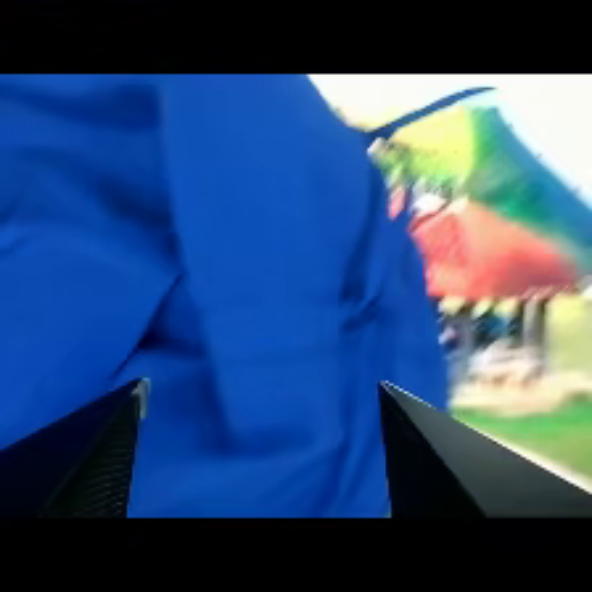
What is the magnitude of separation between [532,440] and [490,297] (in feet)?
0.28

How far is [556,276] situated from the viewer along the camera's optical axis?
34.3cm

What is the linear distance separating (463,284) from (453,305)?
0.01 meters

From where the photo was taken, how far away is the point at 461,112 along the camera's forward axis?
1.148ft

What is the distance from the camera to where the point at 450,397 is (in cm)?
35.3

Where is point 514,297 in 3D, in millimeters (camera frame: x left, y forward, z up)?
(-147, 347, 17)

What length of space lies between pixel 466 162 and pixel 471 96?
3.8 cm

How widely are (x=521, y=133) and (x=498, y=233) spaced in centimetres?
5.8

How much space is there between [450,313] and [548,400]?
7.3cm

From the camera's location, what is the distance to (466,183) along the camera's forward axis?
35.1cm

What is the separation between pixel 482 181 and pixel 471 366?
10.7cm

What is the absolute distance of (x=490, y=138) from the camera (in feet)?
1.14

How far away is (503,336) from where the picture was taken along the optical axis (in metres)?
0.35

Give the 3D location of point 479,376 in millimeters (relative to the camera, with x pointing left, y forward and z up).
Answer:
(-129, 352, -28)

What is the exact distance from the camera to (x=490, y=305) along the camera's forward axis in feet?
1.15

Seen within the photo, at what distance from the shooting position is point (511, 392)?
350 millimetres

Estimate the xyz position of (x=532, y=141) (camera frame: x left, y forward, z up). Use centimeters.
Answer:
(-15.5, 34.4, 10.5)

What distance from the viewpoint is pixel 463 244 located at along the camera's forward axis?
13.84 inches
